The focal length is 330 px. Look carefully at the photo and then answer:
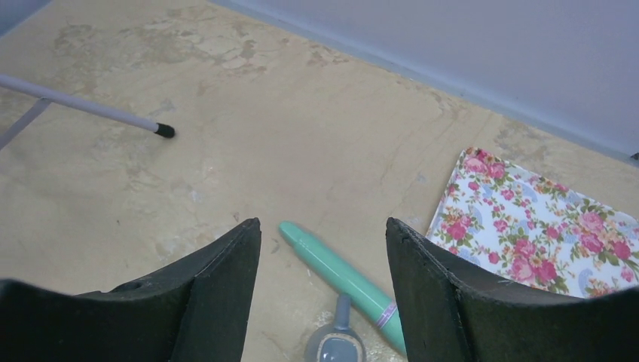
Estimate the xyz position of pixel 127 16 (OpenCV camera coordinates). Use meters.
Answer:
(-0.377, -0.320, 0.616)

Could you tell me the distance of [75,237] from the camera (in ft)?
1.408

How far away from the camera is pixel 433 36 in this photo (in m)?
0.528

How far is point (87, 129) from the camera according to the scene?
50.4 centimetres

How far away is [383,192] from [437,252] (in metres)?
0.376

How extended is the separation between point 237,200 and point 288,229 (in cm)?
9.2

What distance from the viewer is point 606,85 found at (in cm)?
46.8

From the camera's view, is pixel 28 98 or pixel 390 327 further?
pixel 28 98

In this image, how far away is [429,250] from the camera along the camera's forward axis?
0.101m

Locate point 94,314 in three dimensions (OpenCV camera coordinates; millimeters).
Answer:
(-32, 18, 45)

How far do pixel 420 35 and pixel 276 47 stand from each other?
0.251 m

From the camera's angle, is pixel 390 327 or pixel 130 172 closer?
pixel 390 327

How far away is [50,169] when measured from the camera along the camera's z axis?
1.546 feet

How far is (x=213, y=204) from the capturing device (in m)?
0.458

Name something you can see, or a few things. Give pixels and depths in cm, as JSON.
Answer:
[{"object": "floral cloth", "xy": [542, 226], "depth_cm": 45.6}]

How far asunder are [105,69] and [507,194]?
0.685 metres

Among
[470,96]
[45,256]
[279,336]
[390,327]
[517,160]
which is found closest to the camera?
[390,327]

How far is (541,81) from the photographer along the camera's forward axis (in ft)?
1.663
